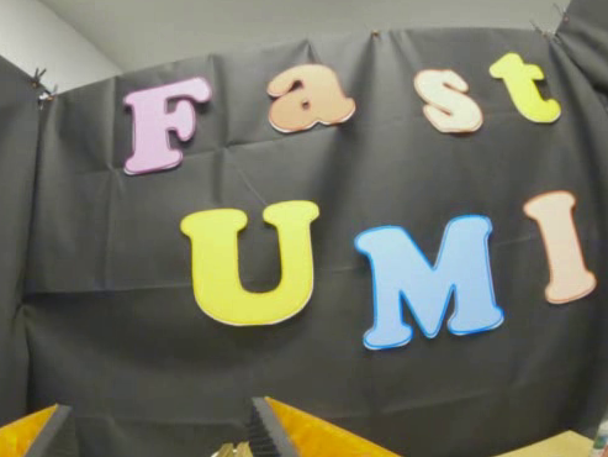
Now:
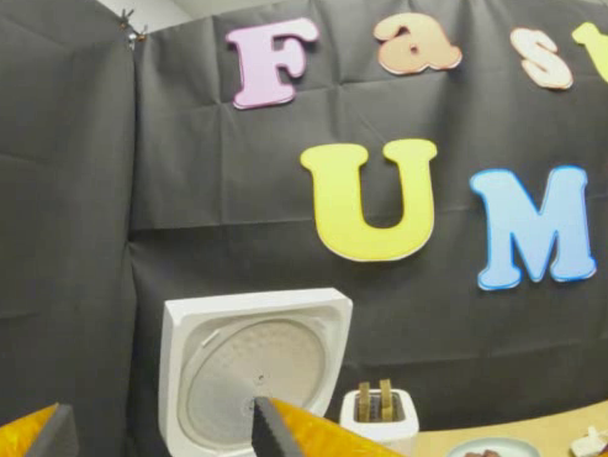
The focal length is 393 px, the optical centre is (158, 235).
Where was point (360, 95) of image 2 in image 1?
[246, 157]
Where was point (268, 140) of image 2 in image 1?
[153, 205]
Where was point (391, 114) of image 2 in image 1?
[276, 174]
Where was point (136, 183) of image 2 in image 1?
[32, 246]
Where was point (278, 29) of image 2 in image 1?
[172, 90]
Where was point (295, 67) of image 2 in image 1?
[184, 130]
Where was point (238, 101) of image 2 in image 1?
[128, 167]
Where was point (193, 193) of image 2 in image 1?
[79, 258]
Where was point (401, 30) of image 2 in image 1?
[295, 84]
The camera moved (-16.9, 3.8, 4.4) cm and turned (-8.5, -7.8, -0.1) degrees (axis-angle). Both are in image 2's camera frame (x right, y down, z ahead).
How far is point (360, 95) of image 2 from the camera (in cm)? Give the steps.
In image 1: (246, 157)
Lens distortion: too large to triangulate
Estimated depth ≈ 88.7 cm
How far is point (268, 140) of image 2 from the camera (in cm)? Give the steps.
In image 1: (153, 205)
Lens distortion: too large to triangulate
Estimated depth ≈ 101.9 cm
